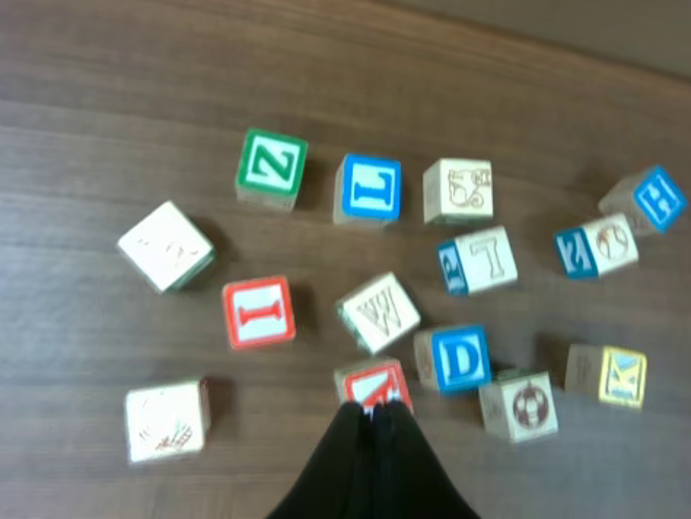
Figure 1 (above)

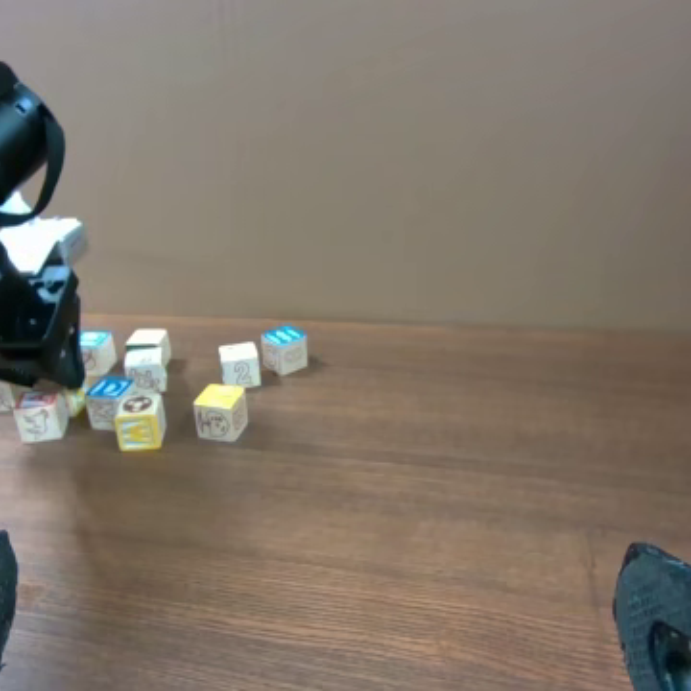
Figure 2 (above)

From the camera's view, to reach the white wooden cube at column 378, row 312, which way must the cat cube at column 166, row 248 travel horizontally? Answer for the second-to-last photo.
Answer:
Right
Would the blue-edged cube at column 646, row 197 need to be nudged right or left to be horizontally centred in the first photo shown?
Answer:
Left
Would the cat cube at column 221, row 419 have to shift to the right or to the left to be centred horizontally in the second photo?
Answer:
Right
